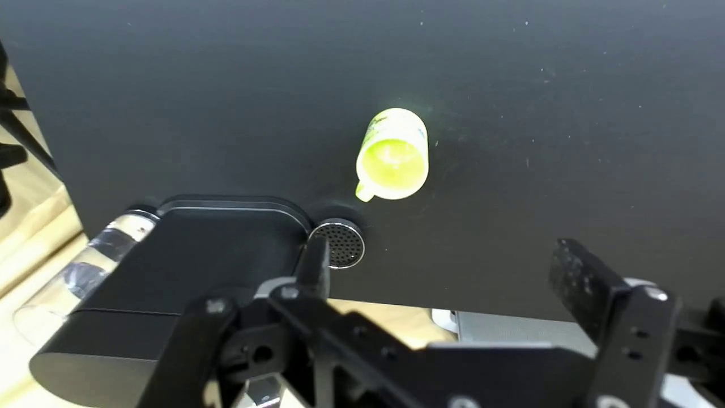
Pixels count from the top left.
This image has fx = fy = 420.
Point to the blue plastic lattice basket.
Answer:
I can't see the blue plastic lattice basket here.
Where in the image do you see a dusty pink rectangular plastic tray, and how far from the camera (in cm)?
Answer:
I don't see a dusty pink rectangular plastic tray.
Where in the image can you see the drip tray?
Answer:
(x=345, y=243)
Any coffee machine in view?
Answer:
Yes
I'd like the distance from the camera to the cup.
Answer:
Close to 53.6 cm.
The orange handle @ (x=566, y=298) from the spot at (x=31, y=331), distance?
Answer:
I can't see the orange handle here.
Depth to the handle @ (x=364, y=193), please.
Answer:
Looks like 54.4 cm.
